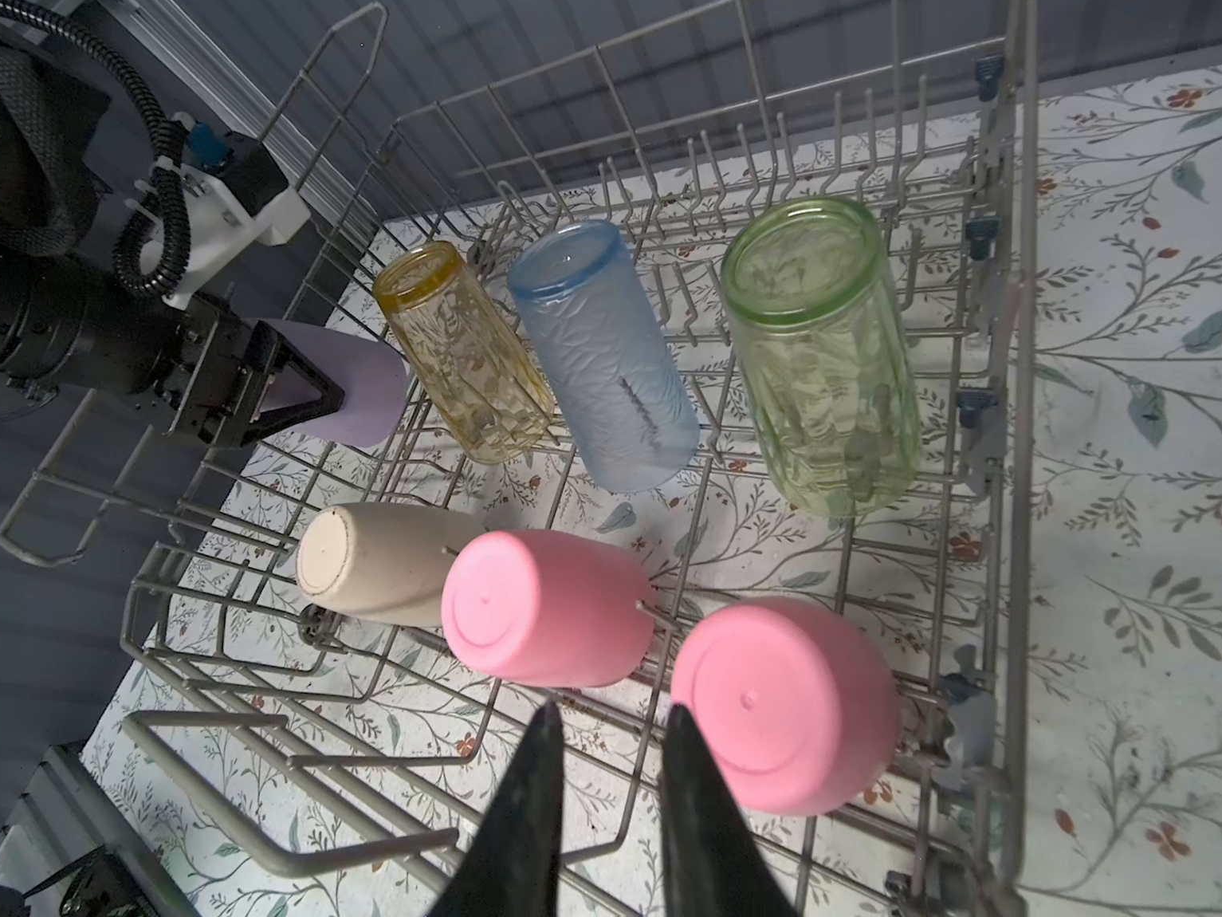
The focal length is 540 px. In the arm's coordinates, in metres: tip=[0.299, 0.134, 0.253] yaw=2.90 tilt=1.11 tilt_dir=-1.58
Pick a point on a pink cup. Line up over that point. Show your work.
Pink cup: at (779, 679)
Going straight down, the gripper lands at: (750, 770)
Offset right in the picture ~ 0.014 m
Offset up in the picture ~ 0.023 m
Picture right, in the arm's axes = (cos(yaw), sin(yaw)) = (cos(2.90), sin(2.90)) = (-0.971, 0.239)
Picture up, in the arm's axes = (-sin(yaw), cos(yaw)) = (-0.239, -0.971)
Move = offset right * picture right + offset up * picture up = 0.014 * (-0.971, 0.239) + 0.023 * (-0.239, -0.971) = (-0.019, -0.019) m
Target = tip + move = (0.299, 0.134) + (-0.019, -0.019) = (0.280, 0.115) m
Length of the move = sqrt((-0.019)**2 + (-0.019)**2) = 0.027 m
Lined up already (within 0.02 m)? 0.027 >= 0.02, so no
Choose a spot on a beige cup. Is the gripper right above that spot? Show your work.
Beige cup: at (371, 566)
Going straight down, the gripper lands at: (750, 770)
Offset right in the picture ~ -0.203 m
Offset up in the picture ~ 0.097 m
Picture right, in the arm's axes = (cos(yaw), sin(yaw)) = (cos(2.90), sin(2.90)) = (-0.971, 0.239)
Picture up, in the arm's axes = (-sin(yaw), cos(yaw)) = (-0.239, -0.971)
Move = offset right * picture right + offset up * picture up = -0.203 * (-0.971, 0.239) + 0.097 * (-0.239, -0.971) = (0.174, -0.143) m
Target = tip + move = (0.299, 0.134) + (0.174, -0.143) = (0.473, -0.009) m
Length of the move = sqrt(0.174**2 + (-0.143)**2) = 0.225 m
Lined up (within 0.02 m)? 0.225 >= 0.02, so no
